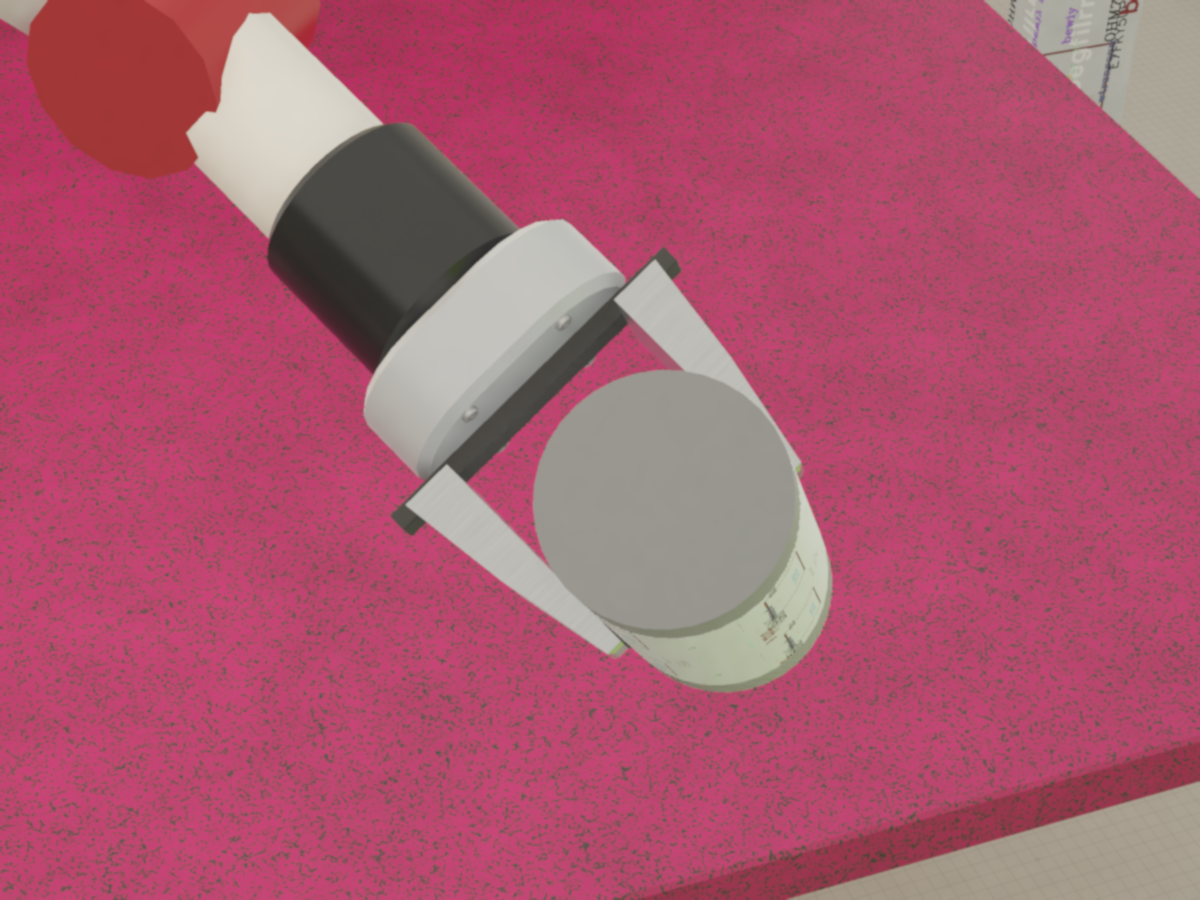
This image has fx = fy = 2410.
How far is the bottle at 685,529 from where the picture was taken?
0.538 m
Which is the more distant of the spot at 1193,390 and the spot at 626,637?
The spot at 1193,390
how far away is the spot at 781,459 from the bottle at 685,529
0.026 m
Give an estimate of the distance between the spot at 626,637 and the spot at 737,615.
0.038 m
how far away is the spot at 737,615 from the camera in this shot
0.543 m
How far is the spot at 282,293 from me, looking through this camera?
1.274 m
